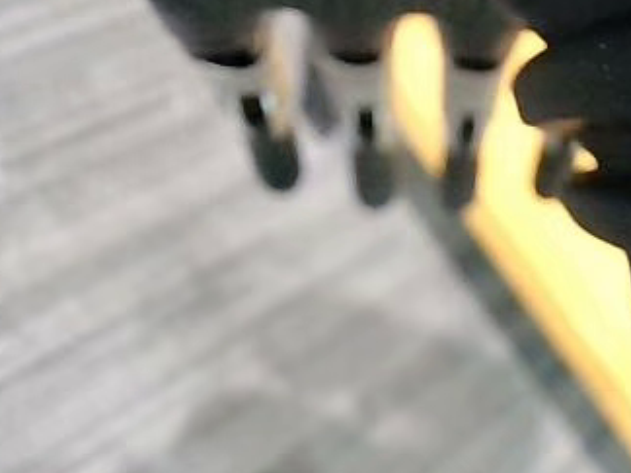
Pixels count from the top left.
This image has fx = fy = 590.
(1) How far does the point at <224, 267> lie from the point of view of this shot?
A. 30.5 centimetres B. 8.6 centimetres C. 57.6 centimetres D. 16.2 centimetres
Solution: C
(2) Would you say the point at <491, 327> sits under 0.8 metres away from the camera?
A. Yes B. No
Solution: A
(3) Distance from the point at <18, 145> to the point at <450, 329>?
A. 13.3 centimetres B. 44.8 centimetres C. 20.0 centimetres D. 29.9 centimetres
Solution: B
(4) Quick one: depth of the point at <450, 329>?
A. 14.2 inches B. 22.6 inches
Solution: B
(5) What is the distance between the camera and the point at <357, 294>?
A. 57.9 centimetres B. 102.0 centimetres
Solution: A
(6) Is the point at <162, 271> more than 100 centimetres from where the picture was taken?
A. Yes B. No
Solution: B
